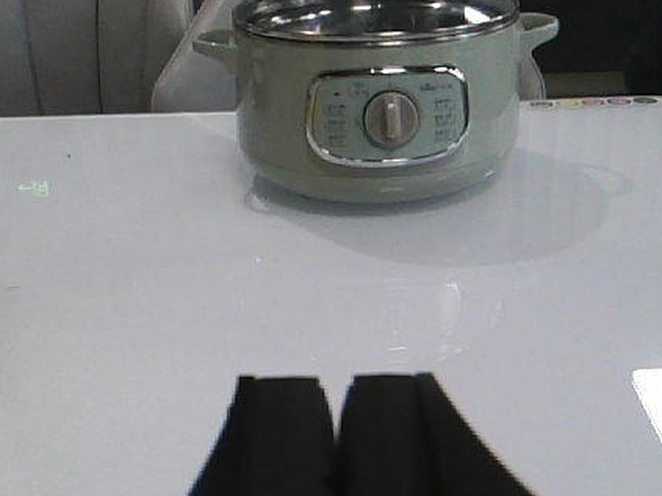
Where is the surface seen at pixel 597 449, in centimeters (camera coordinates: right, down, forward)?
(12.5, 9.4, 36.7)

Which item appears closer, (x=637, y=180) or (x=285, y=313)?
(x=285, y=313)

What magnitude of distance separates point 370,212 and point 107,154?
302 millimetres

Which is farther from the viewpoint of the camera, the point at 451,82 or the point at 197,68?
the point at 197,68

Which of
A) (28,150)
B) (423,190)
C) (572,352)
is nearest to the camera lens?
(572,352)

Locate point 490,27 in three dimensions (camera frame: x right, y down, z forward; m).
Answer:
(0.119, -0.165, 0.573)

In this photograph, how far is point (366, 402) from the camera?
0.364 ft

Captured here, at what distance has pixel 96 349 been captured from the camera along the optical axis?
46.4cm

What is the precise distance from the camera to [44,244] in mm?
593

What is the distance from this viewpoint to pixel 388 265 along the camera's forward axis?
54.1cm

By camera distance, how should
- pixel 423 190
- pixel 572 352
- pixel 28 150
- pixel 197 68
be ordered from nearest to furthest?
pixel 572 352
pixel 423 190
pixel 28 150
pixel 197 68

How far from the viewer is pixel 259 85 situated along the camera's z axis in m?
0.597

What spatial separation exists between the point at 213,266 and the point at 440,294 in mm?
165

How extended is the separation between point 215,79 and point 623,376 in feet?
2.262

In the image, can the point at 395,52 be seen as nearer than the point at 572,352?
No

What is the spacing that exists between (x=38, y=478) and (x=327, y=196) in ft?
1.020

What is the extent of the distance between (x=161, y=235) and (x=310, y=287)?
14.8cm

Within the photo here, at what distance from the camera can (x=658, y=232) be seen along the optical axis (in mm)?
573

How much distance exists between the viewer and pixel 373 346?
1.470 feet

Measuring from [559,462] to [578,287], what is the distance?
16.8 centimetres

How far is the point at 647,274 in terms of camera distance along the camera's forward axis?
1.692 feet

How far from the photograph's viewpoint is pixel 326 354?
44.6 centimetres

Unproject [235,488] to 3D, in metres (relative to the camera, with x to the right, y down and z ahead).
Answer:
(-0.011, 0.028, 0.090)
